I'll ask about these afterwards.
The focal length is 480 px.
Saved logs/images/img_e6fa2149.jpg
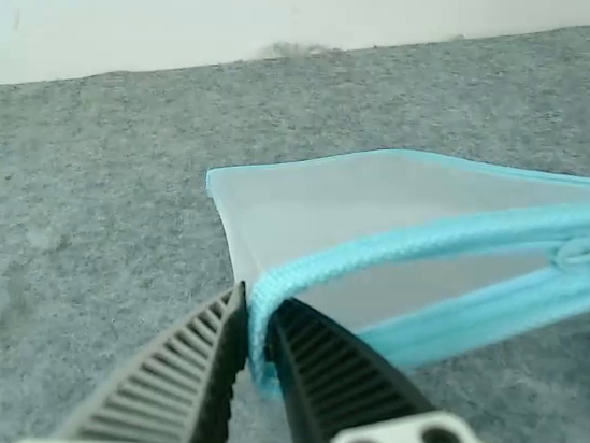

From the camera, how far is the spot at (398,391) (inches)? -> 3.5
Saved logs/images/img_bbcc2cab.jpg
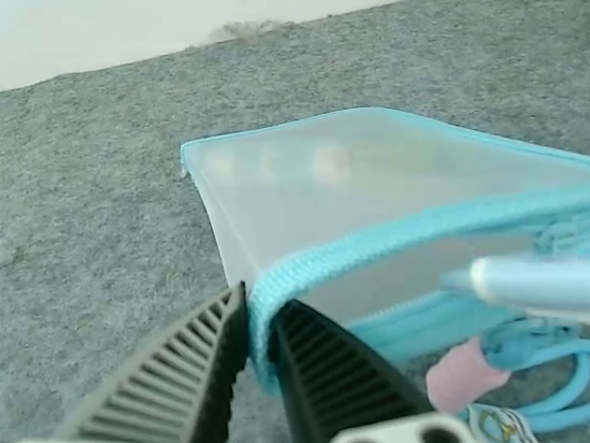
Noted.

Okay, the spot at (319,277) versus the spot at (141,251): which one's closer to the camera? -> spot at (319,277)
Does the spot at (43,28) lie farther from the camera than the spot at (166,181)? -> Yep.
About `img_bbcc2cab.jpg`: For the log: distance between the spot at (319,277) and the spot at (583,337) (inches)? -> 6.0
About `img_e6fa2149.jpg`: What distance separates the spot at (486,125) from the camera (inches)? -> 13.9
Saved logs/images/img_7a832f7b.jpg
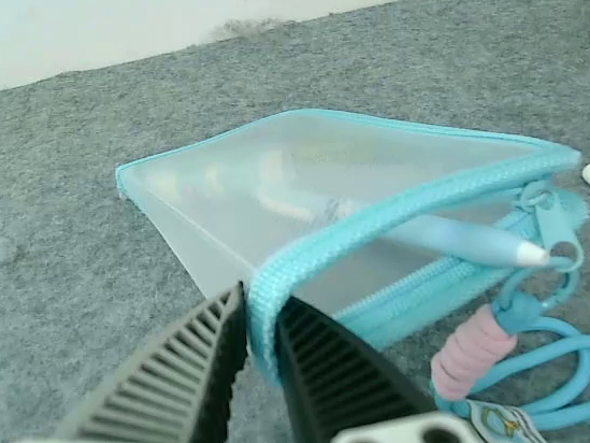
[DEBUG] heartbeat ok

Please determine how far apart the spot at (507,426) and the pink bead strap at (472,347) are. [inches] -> 2.0
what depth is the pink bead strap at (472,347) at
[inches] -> 6.0
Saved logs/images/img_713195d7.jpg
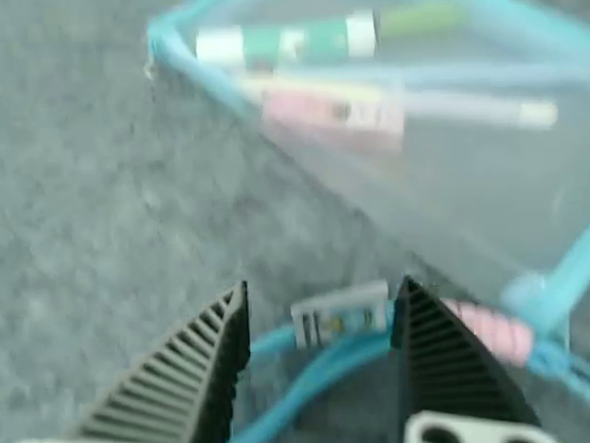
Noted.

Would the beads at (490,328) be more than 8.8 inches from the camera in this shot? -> Nope.
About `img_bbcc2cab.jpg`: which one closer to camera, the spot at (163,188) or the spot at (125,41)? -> spot at (163,188)
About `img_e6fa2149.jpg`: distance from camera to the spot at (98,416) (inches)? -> 3.3
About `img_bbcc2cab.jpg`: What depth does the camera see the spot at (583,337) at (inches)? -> 8.1
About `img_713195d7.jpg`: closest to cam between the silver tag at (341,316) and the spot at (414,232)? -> silver tag at (341,316)
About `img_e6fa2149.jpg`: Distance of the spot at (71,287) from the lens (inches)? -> 10.8
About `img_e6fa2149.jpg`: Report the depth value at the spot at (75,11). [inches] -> 15.7
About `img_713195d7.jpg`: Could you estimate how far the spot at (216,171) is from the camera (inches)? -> 8.5
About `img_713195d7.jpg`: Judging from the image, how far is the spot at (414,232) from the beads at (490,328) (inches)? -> 2.0
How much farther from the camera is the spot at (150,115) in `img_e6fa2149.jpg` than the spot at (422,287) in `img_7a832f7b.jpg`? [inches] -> 10.2
